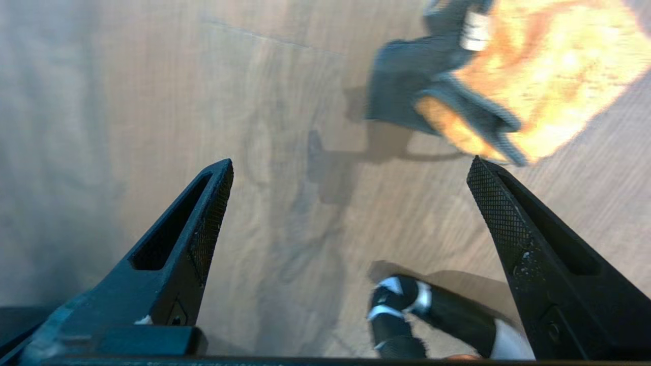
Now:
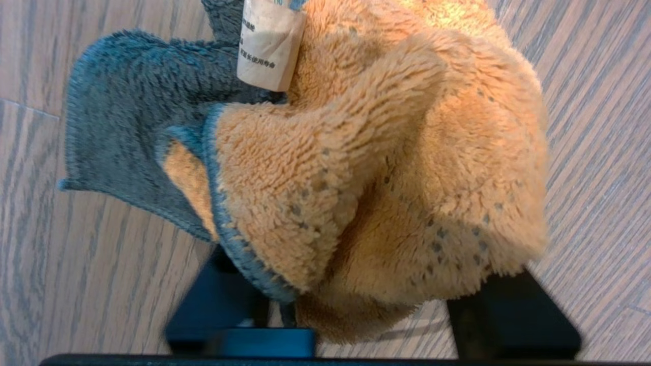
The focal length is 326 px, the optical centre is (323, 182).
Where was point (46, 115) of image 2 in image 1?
[351, 60]
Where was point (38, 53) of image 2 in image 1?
[352, 33]
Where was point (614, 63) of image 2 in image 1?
out of view
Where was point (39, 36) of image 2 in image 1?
[354, 26]
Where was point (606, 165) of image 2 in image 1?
out of view
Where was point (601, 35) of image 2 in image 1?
out of view
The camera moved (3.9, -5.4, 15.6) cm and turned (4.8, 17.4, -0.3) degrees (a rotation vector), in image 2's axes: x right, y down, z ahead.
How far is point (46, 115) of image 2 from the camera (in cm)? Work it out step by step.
Same point in image 1: (351, 60)
Lens distortion: small
Without the rotation = (351, 60) rotated by (-4.8, -17.4, 0.3) degrees = (252, 88)
Parallax in x = 252 - 46 = 206 px
Pixels from centre = 252 - 323 = -71 px
Depth = (focal length × move right - pixels from centre × move ahead) / parallax = (326 × 3.9 - (-71) × 15.6) / 206 = (1271.4 - (-1107.6)) / 206 = 2379 / 206 = 11.5 cm
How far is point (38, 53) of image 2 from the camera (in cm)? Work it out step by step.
Same point in image 1: (352, 33)
Lens distortion: small
Without the rotation = (352, 33) rotated by (-4.8, -17.4, 0.3) degrees = (253, 62)
Parallax in x = 253 - 38 = 215 px
Pixels from centre = 253 - 323 = -70 px
Depth = (focal length × move right - pixels from centre × move ahead) / parallax = (326 × 3.9 - (-70) × 15.6) / 215 = (1271.4 - (-1092)) / 215 = 2363.4 / 215 = 11.0 cm
